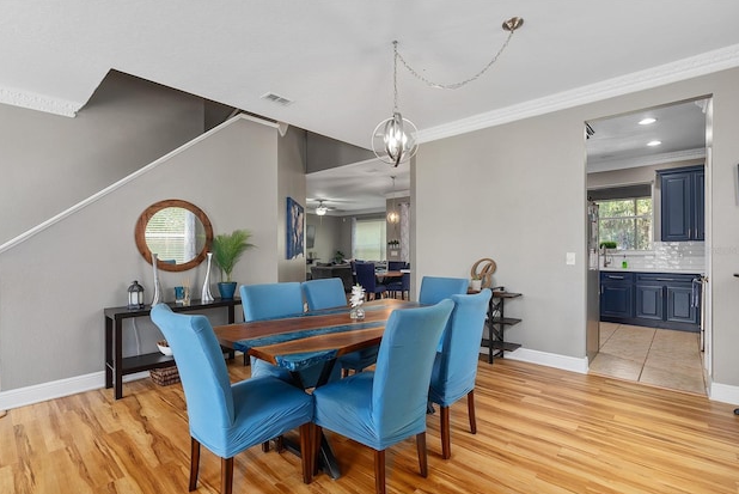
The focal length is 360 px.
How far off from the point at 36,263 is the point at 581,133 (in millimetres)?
5016

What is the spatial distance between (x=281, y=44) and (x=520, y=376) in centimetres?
354

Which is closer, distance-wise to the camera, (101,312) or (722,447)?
(722,447)

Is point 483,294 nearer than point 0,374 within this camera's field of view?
Yes

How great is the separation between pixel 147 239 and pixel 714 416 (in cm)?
495

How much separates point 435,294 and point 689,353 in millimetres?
3275

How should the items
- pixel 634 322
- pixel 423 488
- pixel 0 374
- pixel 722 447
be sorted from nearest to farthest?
pixel 423 488 < pixel 722 447 < pixel 0 374 < pixel 634 322

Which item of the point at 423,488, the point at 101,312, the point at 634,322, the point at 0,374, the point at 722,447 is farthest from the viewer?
the point at 634,322

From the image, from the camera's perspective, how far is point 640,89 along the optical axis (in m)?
3.26

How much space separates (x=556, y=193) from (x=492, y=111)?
44.9 inches

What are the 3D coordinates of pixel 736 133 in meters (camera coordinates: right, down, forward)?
(2.86, -0.88, 2.86)

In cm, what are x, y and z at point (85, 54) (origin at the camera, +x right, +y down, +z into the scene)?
(-215, -146, 273)

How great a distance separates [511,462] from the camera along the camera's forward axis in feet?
6.81

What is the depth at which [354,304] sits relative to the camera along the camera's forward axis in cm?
249

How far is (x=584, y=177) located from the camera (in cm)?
357

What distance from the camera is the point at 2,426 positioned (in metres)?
2.49

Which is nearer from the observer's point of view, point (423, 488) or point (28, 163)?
point (423, 488)

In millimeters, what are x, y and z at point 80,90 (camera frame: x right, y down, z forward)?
(-2721, -1473, 3392)

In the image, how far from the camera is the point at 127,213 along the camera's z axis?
342 centimetres

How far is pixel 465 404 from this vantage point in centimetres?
284

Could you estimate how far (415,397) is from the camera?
1779 millimetres

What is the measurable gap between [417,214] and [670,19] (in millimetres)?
2927

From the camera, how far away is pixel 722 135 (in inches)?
114
